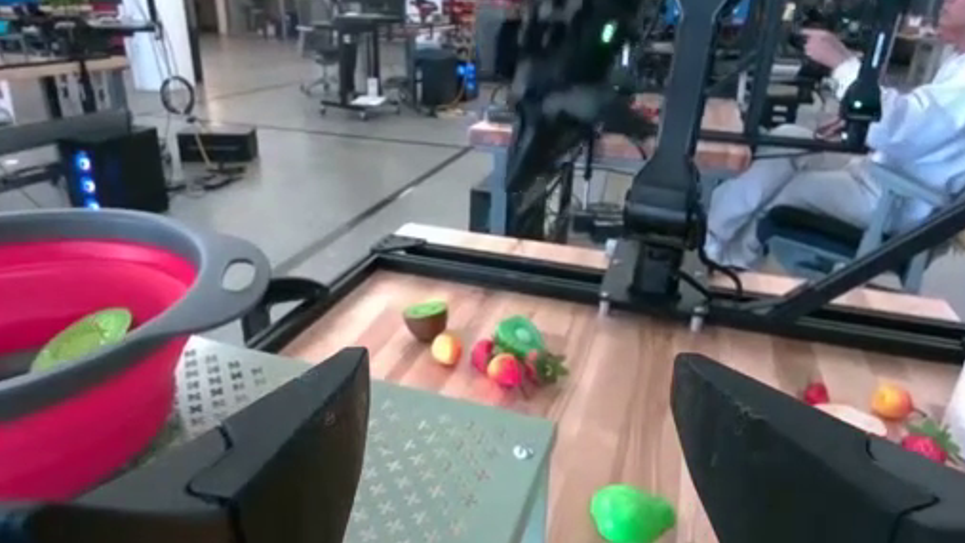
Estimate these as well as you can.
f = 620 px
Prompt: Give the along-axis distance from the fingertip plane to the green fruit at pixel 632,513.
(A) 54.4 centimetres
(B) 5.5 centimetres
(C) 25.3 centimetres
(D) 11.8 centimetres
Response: C

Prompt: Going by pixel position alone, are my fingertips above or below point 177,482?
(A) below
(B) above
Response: B

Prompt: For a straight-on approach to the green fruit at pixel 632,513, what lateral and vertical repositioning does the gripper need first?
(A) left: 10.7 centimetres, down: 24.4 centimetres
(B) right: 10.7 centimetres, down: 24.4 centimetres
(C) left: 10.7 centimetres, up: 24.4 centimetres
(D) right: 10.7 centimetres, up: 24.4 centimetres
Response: B

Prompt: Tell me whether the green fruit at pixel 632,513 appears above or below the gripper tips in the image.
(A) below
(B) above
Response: A

